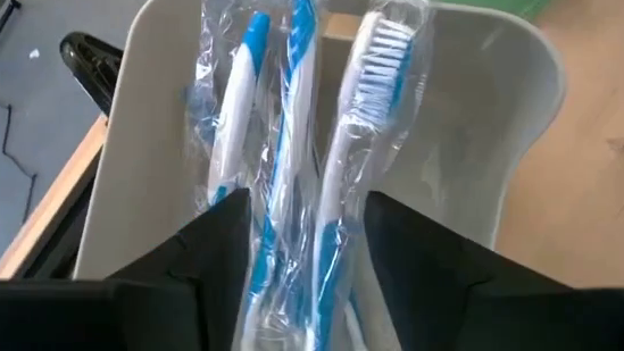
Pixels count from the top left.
the white bin at 494,93 L/R of the fingertips: right
axial distance tip to the white bin at 494,93 (cm): 2.7
fingers-to-white bin at 494,93 vertical offset, tool frame (cm; positive means up): 3.1
